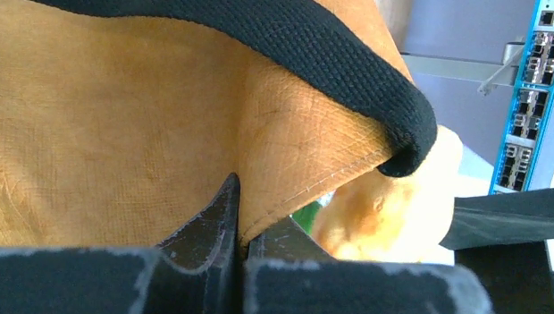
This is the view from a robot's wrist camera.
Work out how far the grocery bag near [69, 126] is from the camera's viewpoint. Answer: 17.9 centimetres
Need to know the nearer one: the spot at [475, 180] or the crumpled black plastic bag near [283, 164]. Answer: I don't see any crumpled black plastic bag in this image.
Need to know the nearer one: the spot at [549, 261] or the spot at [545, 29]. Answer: the spot at [549, 261]
